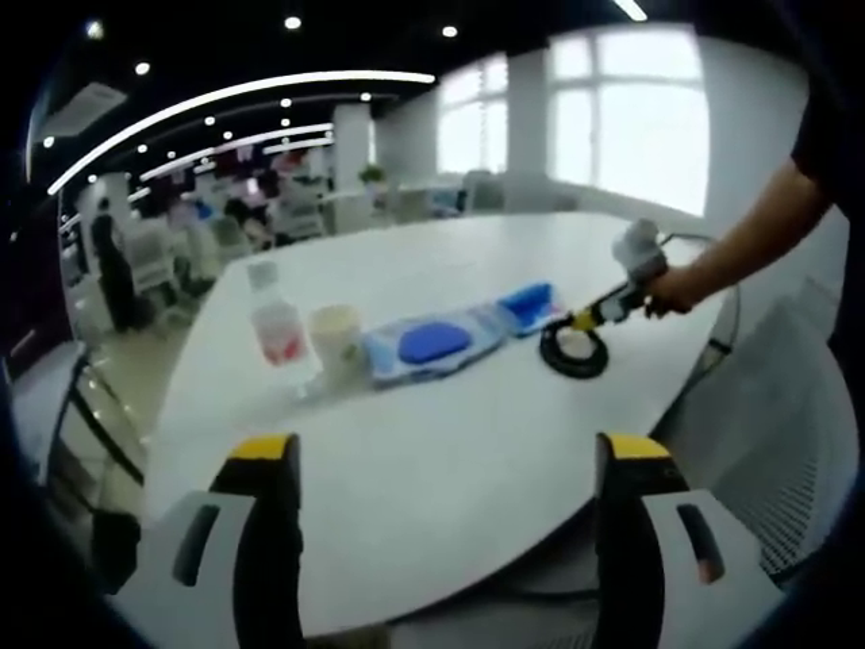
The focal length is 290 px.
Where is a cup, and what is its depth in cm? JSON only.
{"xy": [334, 325], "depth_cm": 33.0}
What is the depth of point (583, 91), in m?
1.948
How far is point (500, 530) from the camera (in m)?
0.189
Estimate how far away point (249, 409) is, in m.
0.297
